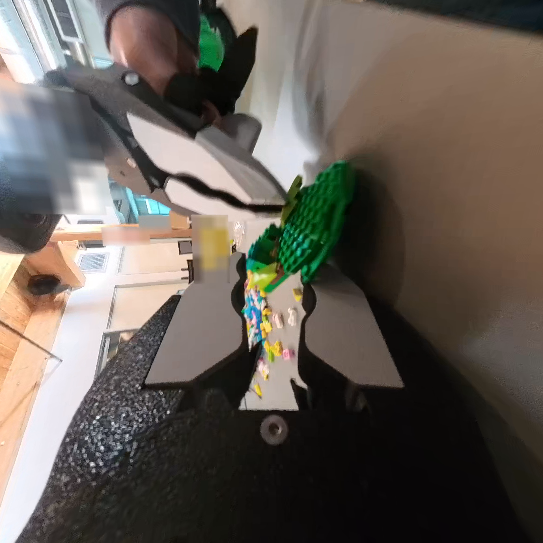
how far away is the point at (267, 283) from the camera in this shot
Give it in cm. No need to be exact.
13 centimetres
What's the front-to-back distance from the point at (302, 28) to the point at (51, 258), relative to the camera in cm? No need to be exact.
345 centimetres
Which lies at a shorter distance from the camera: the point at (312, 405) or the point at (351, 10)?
The point at (351, 10)
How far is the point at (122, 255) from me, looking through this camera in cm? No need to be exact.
488 centimetres
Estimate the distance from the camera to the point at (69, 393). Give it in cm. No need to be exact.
323 centimetres
